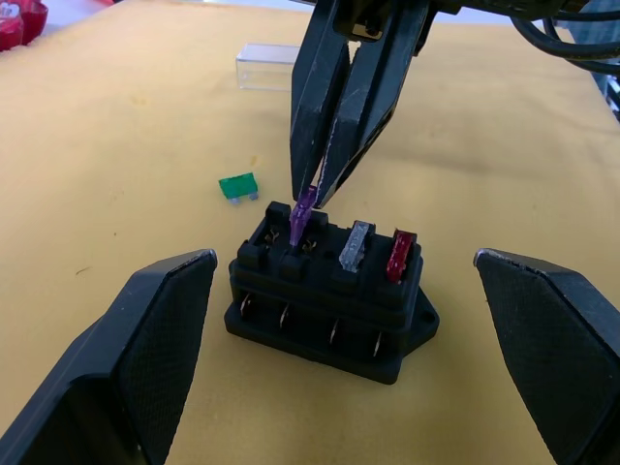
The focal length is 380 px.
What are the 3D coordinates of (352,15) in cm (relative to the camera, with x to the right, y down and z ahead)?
(1.3, -6.7, 11.9)

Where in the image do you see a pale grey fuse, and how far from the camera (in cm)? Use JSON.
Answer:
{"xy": [356, 244], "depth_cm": 12.6}

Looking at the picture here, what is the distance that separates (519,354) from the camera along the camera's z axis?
8.3 centimetres

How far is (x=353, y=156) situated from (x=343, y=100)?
0.056 ft

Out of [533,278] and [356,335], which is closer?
[533,278]

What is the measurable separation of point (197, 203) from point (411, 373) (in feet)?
0.429

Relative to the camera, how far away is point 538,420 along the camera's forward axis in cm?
7.5

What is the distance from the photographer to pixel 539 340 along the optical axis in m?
0.075

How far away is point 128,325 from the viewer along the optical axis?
0.063m

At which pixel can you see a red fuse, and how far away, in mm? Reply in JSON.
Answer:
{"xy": [401, 256], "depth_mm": 122}

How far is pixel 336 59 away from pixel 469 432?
0.120 m

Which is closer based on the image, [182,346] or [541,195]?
[182,346]

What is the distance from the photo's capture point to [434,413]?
0.120 m

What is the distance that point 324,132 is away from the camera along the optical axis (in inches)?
4.87

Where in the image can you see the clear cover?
[268, 68]

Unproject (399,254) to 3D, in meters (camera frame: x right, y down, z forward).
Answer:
(0.028, 0.008, 0.122)

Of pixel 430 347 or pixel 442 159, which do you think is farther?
pixel 442 159

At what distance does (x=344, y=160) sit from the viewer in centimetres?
12.2

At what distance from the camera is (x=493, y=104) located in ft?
0.925

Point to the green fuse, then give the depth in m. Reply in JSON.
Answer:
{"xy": [238, 187], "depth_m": 0.201}

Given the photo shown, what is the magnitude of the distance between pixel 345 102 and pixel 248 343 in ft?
0.294
